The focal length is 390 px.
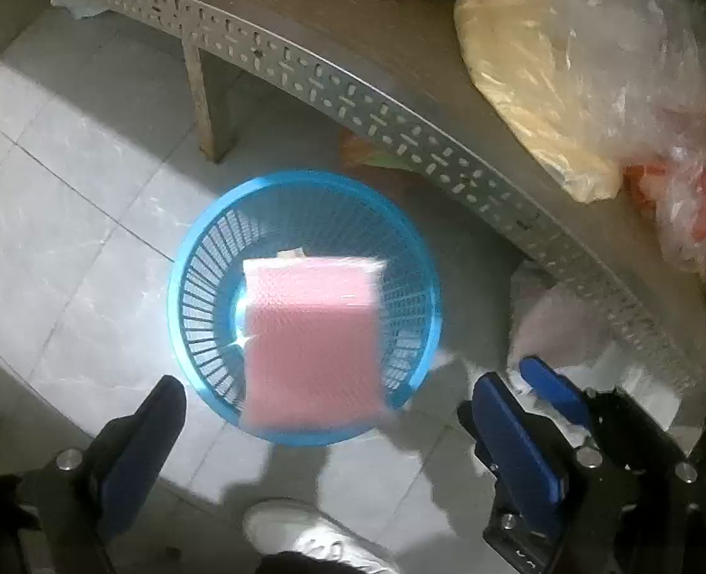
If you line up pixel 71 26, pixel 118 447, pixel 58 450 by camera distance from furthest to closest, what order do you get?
pixel 71 26, pixel 58 450, pixel 118 447

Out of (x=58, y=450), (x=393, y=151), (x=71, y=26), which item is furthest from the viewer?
(x=71, y=26)

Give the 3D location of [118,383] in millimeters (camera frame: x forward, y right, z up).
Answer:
(476, -335, -142)

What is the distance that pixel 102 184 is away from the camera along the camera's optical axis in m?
0.504

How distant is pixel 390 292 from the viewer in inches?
17.12

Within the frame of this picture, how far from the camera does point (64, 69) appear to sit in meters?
0.501

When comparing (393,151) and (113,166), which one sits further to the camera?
(113,166)

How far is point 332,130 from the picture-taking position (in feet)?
1.990

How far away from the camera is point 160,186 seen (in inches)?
20.78

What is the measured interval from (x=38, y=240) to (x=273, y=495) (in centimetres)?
54.0

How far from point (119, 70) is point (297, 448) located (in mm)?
712

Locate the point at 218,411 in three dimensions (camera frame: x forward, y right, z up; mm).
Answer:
(308, -113, -107)

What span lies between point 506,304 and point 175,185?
1.891ft

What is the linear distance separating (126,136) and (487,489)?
858 millimetres

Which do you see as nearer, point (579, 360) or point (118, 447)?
point (118, 447)

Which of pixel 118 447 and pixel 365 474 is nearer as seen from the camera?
pixel 118 447

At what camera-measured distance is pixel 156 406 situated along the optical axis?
94 mm

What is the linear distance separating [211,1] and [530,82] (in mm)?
222

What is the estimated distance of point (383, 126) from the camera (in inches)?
9.90

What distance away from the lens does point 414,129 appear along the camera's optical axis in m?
0.238

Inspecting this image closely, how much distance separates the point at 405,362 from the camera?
0.382m

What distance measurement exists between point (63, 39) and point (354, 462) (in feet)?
3.161

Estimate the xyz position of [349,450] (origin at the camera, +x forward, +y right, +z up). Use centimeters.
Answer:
(54.5, -0.3, -24.3)
